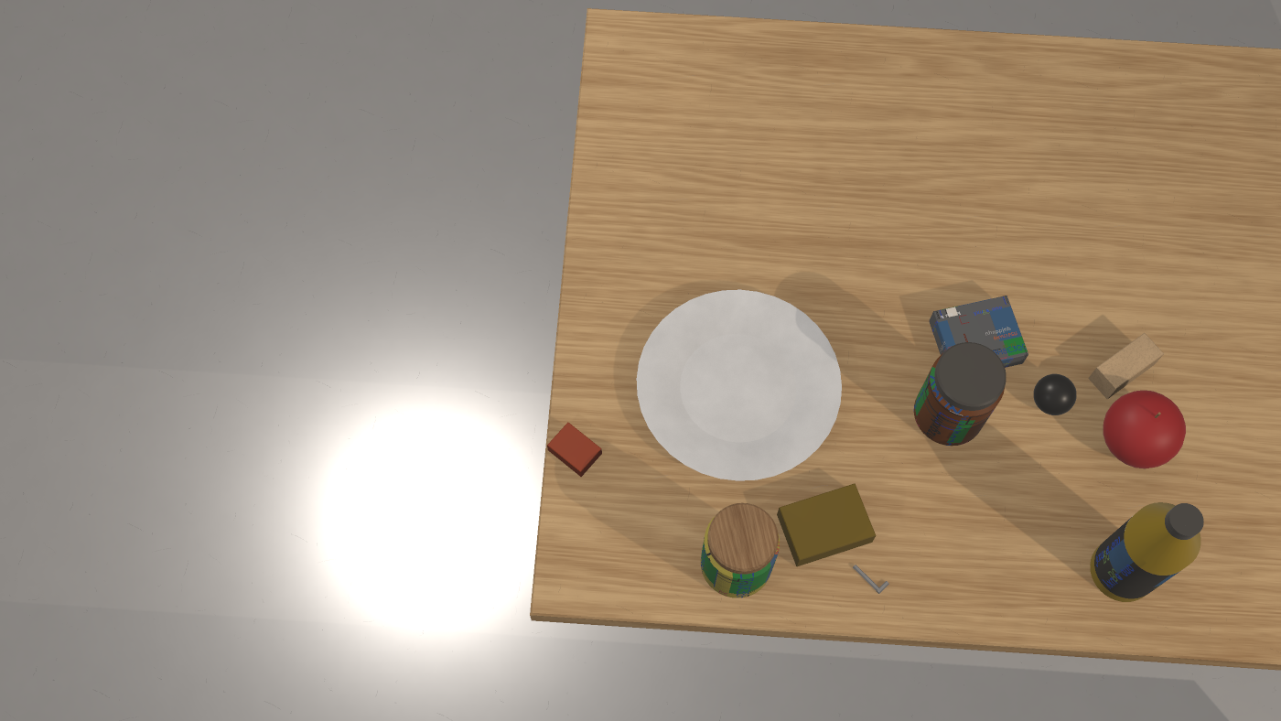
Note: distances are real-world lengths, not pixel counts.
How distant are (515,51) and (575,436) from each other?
1280mm

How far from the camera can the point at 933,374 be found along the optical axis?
142.5 centimetres

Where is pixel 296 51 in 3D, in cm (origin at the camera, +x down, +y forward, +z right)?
(-54.7, 258.5, -61.0)

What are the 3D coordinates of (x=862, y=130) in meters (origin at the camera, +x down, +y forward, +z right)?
(-0.259, 1.642, 0.249)

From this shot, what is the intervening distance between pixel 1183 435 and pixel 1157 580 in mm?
169

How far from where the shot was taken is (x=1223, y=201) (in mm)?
1611

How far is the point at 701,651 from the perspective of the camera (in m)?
2.187

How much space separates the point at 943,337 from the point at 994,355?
0.353 feet

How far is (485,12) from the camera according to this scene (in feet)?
8.594

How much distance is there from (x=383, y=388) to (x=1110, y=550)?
4.233 feet

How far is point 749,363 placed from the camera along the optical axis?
1.529 meters

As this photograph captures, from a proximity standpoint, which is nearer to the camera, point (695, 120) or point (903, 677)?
point (695, 120)

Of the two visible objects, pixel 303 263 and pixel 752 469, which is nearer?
pixel 752 469

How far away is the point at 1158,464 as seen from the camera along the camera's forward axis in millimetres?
1452

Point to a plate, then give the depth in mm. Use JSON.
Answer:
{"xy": [738, 385], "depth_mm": 1519}

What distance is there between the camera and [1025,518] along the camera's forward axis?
1.472m

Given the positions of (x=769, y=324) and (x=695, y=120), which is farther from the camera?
(x=695, y=120)

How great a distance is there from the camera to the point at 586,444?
4.854 feet

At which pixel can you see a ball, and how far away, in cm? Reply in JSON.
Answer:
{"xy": [1055, 394], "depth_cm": 147.9}
